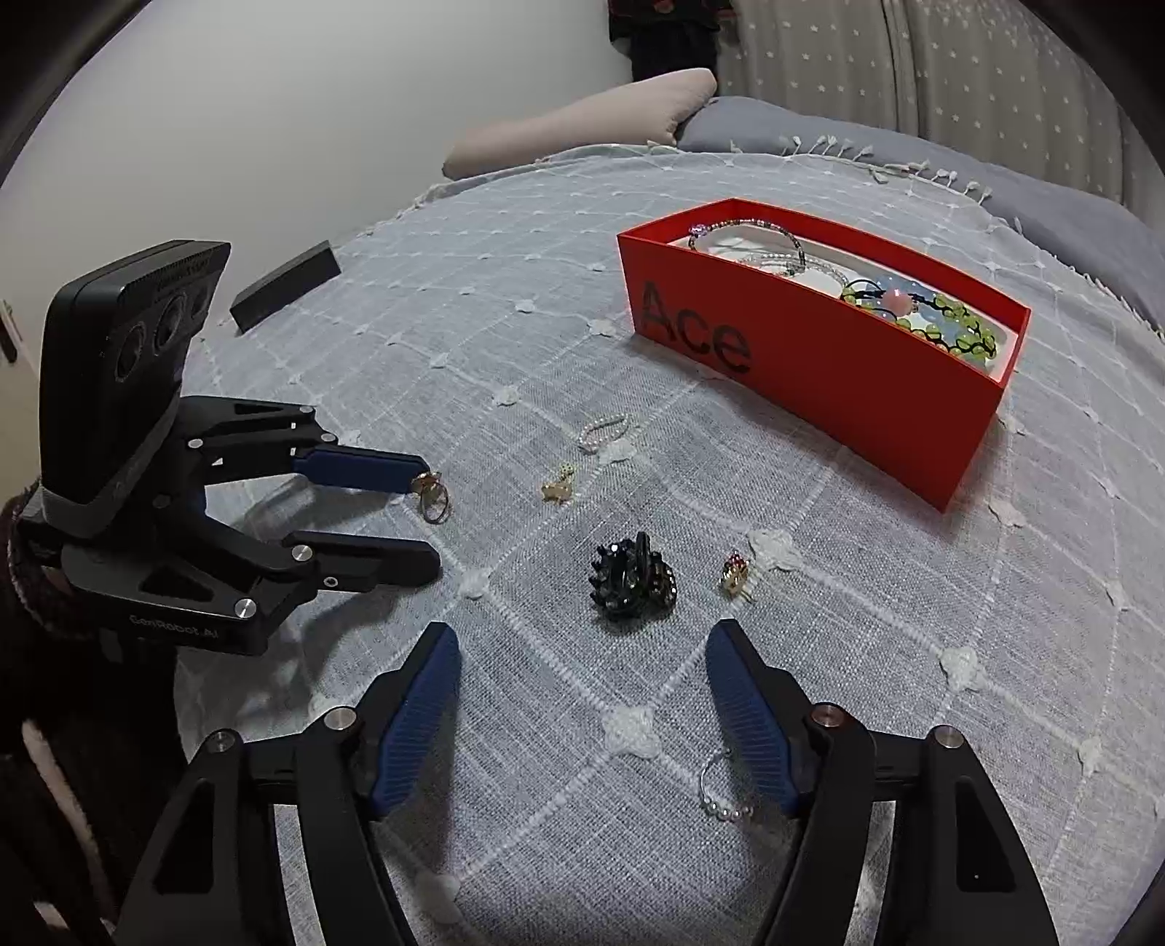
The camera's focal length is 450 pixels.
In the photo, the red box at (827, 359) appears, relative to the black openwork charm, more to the right.
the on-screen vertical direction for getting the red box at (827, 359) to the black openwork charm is down
